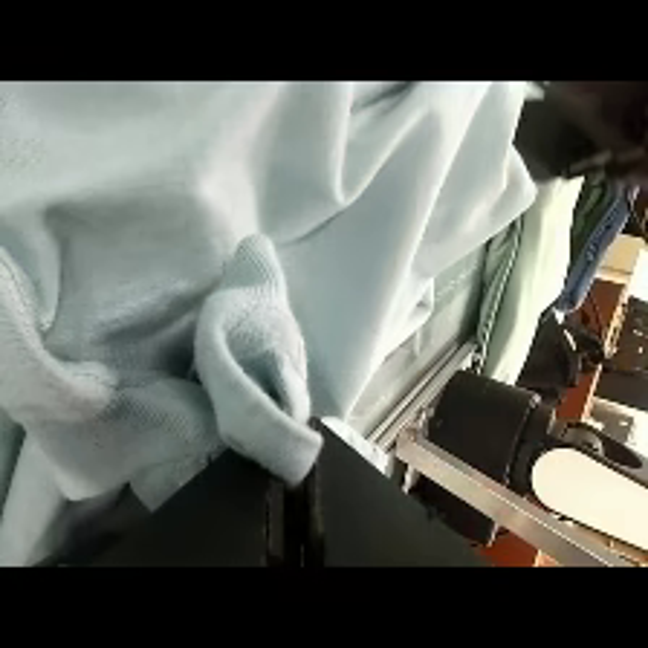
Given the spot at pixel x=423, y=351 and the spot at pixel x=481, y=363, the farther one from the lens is the spot at pixel x=481, y=363.
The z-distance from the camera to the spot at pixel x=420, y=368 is 0.546 m.
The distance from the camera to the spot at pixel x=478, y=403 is 0.582 m.
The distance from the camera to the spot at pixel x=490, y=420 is 0.569 m.
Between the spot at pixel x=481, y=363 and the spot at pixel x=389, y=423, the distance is 0.194 m.
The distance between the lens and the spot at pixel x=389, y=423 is 0.511 m.
